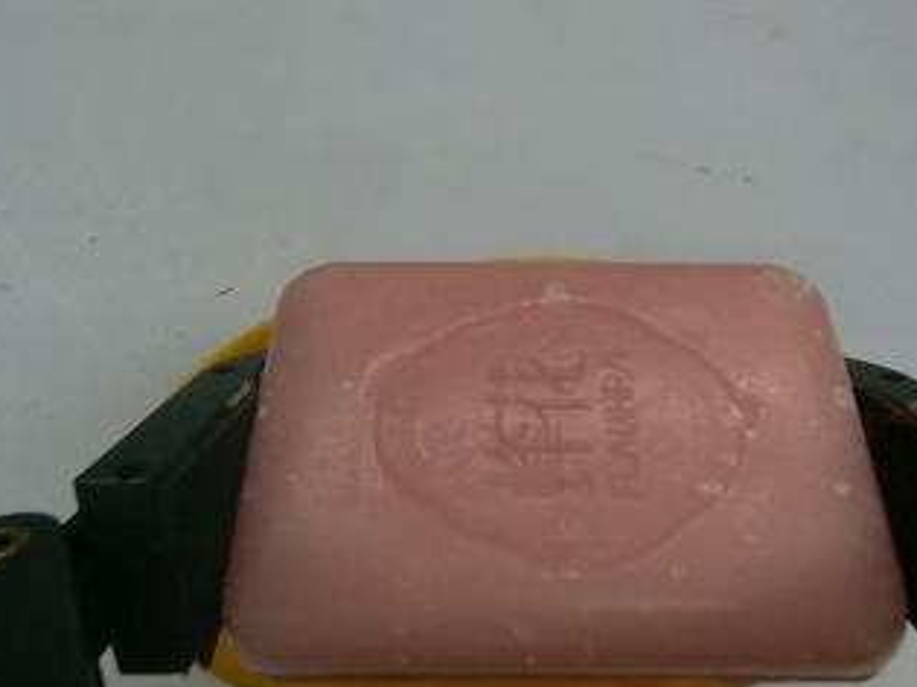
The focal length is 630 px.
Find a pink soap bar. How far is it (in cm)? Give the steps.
Location: (563, 496)
Endpoints: (248, 470), (868, 470)
Apparent span = 868 - 248 = 620 px
Actual span: about 7.4 cm
Distance from the camera = focal length * actual span / apparent span = 630 * 7.4 / 620 = 7.5 cm
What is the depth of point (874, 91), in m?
0.212
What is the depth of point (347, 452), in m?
0.074
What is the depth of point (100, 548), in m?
0.064
